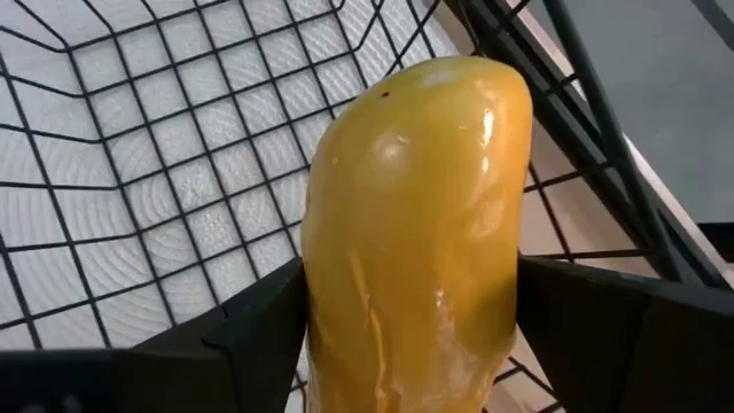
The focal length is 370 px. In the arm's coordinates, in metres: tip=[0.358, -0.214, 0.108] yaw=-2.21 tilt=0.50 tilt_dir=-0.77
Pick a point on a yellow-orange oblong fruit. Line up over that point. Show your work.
Yellow-orange oblong fruit: pixel (414, 218)
Where the gripper would land: (407, 271)
Error right in the image ≈ -0.006 m
Error up in the image ≈ 0.011 m
Image right, in the arm's axes = (cos(yaw), sin(yaw)) = (cos(-2.21), sin(-2.21)) = (-0.597, -0.803)
Image up, in the arm's axes = (-sin(yaw), cos(yaw)) = (0.803, -0.597)
Move = error right × image right + error up × image up = -0.006 × (-0.597, -0.803) + 0.011 × (0.803, -0.597) = (0.012, -0.002) m
New position = tip + move = (0.358, -0.214) + (0.012, -0.002) = (0.370, -0.216) m
Distance to move = √(0.012² + (-0.002)²) = 0.012 m
Already lined up (within 0.02 m)? 0.012 < 0.02, so yes
